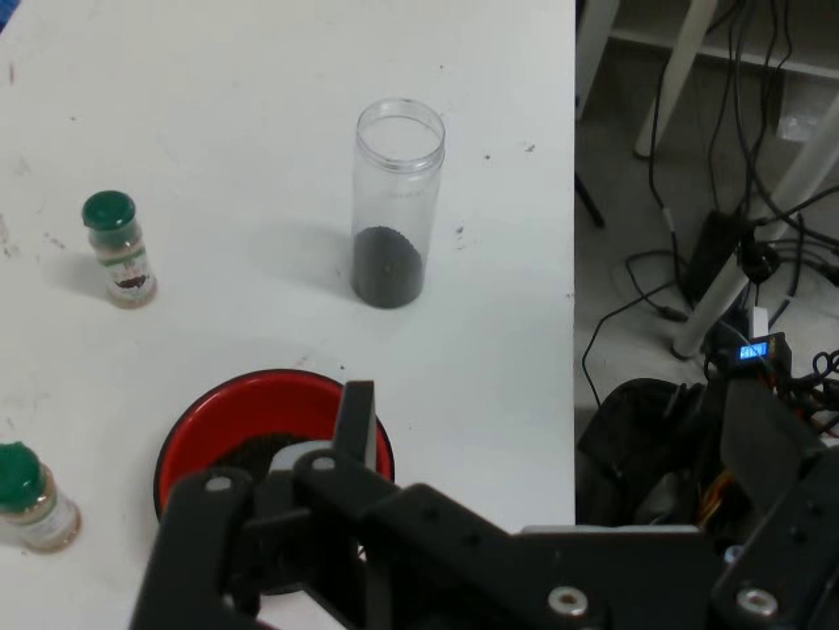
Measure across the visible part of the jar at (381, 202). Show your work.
Actual size: about 6.1 cm
Edge pixels: (352, 200), (435, 206)
Size in the image = sqrt((435 - 352)^2 + (206 - 200)^2) = 83 px
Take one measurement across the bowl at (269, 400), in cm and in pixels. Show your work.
Actual size: about 13.2 cm
Edge pixels: (156, 466), (337, 383)
Size in the image = sqrt((337 - 156)^2 + (466 - 383)^2) = 199 px
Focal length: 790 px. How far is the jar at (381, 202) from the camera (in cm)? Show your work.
Distance from the camera = focal length * actual size / size in the image = 790 * 6.1 / 83 = 58.1 cm
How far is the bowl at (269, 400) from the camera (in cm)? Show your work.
Distance from the camera = focal length * actual size / size in the image = 790 * 13.2 / 199 = 52.4 cm
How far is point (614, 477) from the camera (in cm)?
105.3
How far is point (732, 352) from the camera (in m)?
0.974
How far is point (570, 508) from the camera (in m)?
0.592
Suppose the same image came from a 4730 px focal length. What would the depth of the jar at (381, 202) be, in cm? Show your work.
Distance from the camera = focal length * actual size / size in the image = 4730 * 6.1 / 83 = 347.6 cm
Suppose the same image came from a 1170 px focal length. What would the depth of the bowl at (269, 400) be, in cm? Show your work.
Distance from the camera = focal length * actual size / size in the image = 1170 * 13.2 / 199 = 77.6 cm
